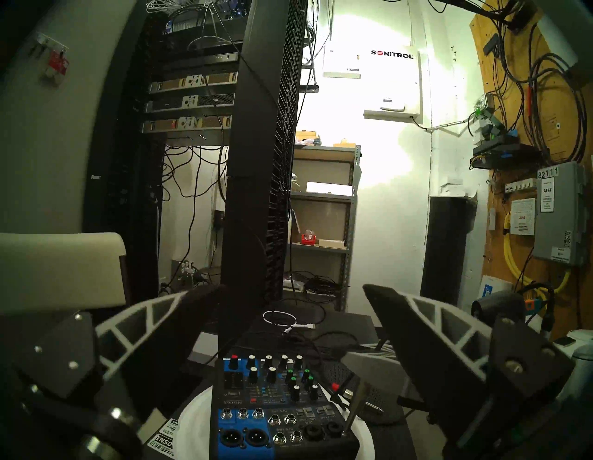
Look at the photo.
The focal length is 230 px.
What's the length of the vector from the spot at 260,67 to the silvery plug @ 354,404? 2.7 ft
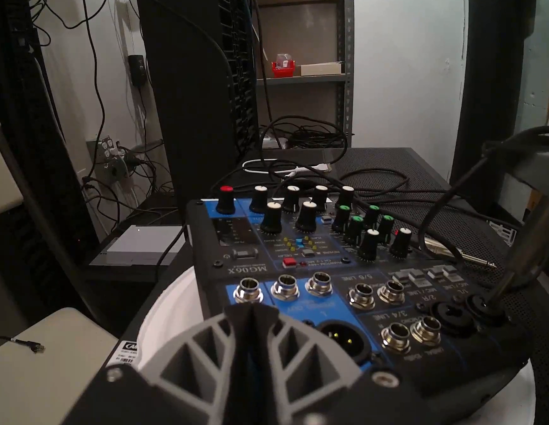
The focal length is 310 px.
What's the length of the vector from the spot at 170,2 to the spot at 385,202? 1.5 ft
